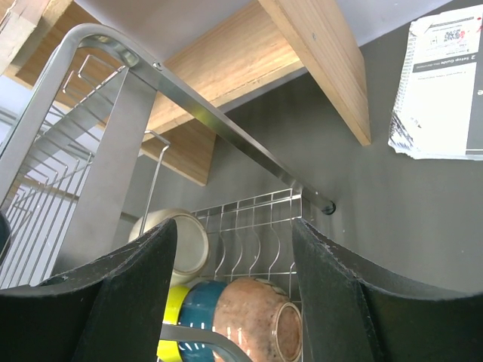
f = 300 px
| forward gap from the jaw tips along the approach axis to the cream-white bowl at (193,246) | 16.7cm |
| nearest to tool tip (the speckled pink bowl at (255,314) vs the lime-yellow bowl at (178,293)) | the speckled pink bowl |
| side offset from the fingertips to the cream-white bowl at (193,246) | 7.9cm left |
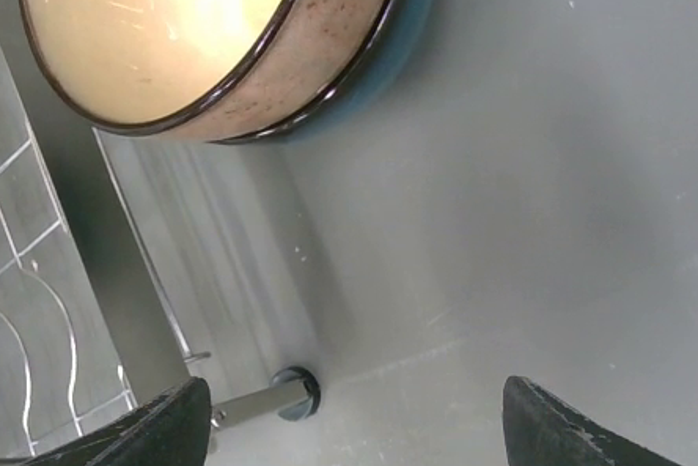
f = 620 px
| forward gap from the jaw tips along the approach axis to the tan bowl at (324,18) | 6.7cm |
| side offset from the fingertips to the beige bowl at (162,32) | 6.6cm left |
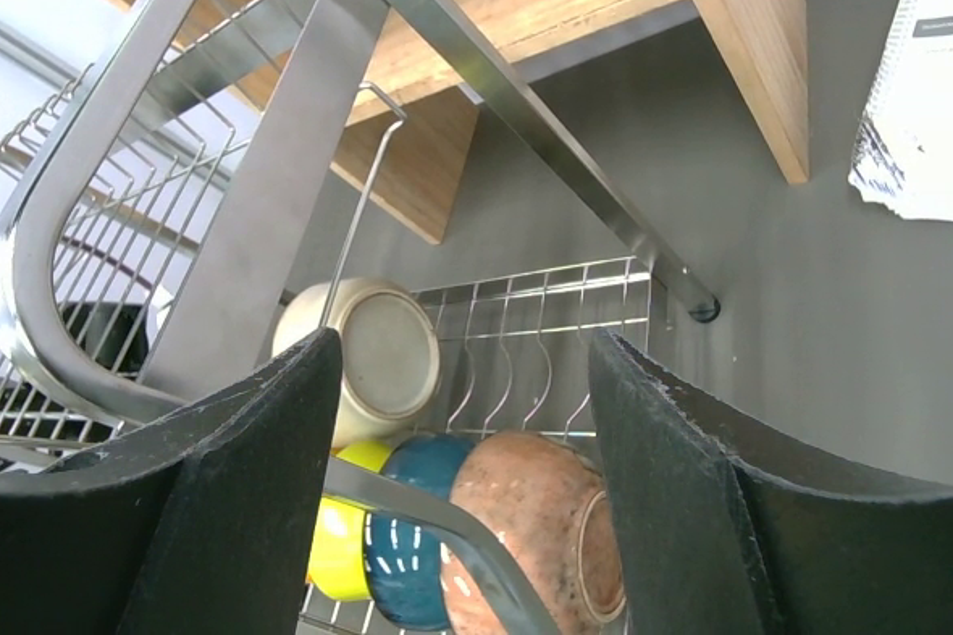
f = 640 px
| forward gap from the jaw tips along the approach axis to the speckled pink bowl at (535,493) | 3.4cm |
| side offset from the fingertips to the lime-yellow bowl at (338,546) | 9.0cm left |
